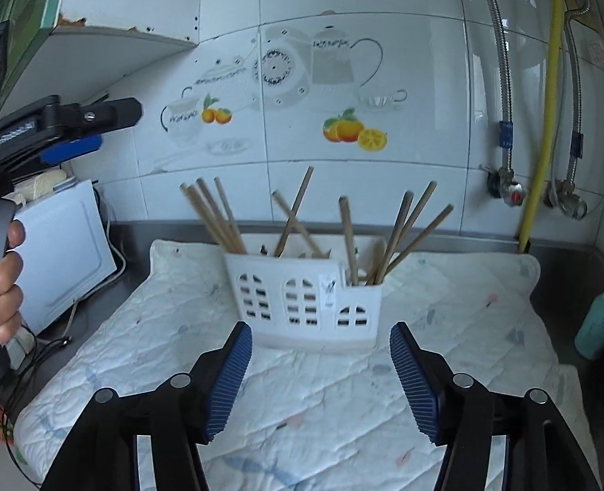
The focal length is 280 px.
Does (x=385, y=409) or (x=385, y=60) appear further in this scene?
(x=385, y=60)

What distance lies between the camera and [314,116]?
1.337 ft

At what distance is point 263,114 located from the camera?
1.401 ft

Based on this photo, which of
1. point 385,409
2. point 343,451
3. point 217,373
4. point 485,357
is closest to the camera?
point 217,373

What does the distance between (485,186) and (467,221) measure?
0.070 meters

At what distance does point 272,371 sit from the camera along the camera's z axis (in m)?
0.329

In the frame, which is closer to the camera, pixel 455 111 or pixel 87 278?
pixel 455 111

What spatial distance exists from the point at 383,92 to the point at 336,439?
45.8 cm

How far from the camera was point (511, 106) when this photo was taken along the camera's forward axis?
0.274m

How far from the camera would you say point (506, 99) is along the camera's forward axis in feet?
0.896

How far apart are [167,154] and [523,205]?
680 mm

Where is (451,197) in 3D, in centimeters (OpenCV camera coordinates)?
(23.9, -8.0, 39.8)

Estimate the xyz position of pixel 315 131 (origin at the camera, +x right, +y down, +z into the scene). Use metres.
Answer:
(0.020, -0.181, 0.418)

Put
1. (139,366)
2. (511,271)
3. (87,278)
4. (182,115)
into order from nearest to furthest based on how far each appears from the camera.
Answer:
(139,366) → (511,271) → (182,115) → (87,278)

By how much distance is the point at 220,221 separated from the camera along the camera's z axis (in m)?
0.301

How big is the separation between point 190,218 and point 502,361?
62.0 centimetres

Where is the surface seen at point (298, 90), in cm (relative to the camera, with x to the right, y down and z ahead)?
(-0.9, -24.6, 39.5)

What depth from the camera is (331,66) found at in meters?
0.365

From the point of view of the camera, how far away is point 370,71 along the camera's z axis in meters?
0.353

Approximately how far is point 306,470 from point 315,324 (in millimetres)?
180

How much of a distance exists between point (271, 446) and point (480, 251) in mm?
418

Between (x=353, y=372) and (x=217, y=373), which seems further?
(x=353, y=372)

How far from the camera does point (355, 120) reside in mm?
392
